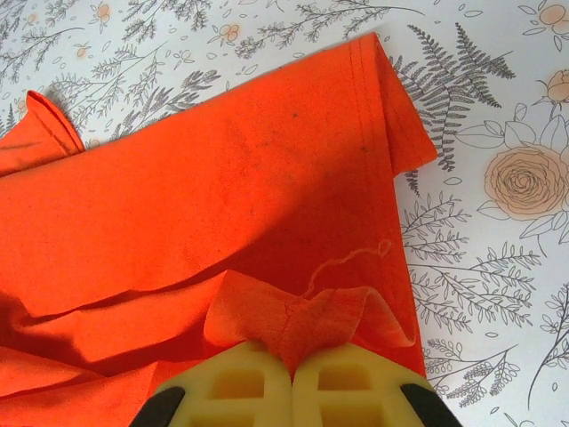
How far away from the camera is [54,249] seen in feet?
0.830

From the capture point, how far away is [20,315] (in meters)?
0.255

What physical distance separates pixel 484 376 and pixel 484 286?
0.148ft

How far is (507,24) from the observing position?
20.3 centimetres

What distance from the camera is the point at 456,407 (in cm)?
17.7

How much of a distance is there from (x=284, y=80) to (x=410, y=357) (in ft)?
0.594

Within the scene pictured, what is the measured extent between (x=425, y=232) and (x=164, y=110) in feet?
0.691

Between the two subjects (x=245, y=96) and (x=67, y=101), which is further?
(x=67, y=101)

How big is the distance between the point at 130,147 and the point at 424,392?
24.8 cm

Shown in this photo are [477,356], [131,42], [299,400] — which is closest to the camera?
[299,400]

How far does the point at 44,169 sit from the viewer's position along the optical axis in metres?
0.265

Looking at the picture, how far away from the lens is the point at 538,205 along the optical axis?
18.2 centimetres

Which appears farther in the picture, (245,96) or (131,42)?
(131,42)

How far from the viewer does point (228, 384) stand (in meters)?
0.072

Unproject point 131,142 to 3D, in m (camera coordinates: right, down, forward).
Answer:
(-0.114, -0.051, 0.252)

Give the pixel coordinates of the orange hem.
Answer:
(298,322)

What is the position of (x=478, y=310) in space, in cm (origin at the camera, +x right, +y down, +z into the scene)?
(10.1, 5.2, 18.2)

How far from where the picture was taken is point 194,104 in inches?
10.37
